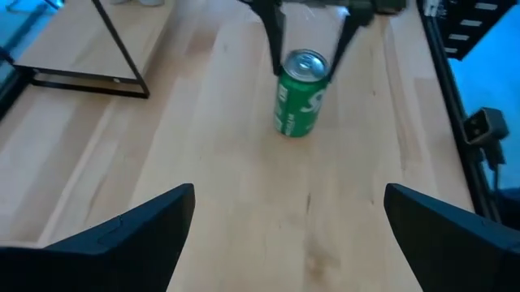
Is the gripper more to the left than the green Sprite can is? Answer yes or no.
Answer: yes
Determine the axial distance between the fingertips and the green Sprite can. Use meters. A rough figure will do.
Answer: ~0.22 m
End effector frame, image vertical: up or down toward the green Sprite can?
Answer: up
